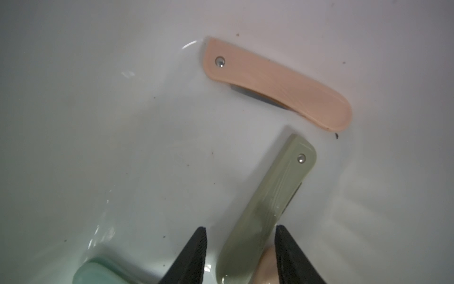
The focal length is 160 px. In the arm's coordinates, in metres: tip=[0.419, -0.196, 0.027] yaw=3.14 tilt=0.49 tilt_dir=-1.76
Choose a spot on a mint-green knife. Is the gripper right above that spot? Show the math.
Mint-green knife: pixel (294, 162)
Spot straight below the gripper: (233, 227)
Gap right in the picture: about 0.039 m
Gap up in the picture: about 0.038 m
Picture right, in the arm's axes = (cos(yaw), sin(yaw)) = (cos(3.14), sin(3.14)) = (-1.000, 0.002)
Picture up, in the arm's axes = (-sin(yaw), cos(yaw)) = (-0.002, -1.000)
Move = gap right * picture right + gap up * picture up = 0.039 * (-1.000, 0.002) + 0.038 * (-0.002, -1.000) = (-0.039, -0.038) m
Goal = tip + move = (0.419, -0.196) + (-0.039, -0.038) = (0.380, -0.234) m
Length of the move = sqrt((-0.039)^2 + (-0.038)^2) = 0.054 m
Lined up (within 0.02 m)? 0.054 >= 0.02, so no
